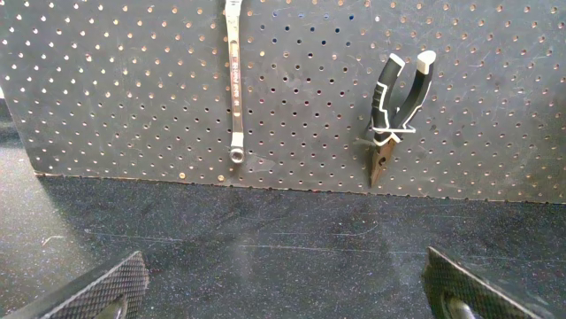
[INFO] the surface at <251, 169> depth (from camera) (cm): 37.0
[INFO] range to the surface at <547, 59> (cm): 29.4
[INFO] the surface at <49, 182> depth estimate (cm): 37.9
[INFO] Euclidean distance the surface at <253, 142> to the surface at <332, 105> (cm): 10.3
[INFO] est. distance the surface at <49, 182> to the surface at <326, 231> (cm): 36.8
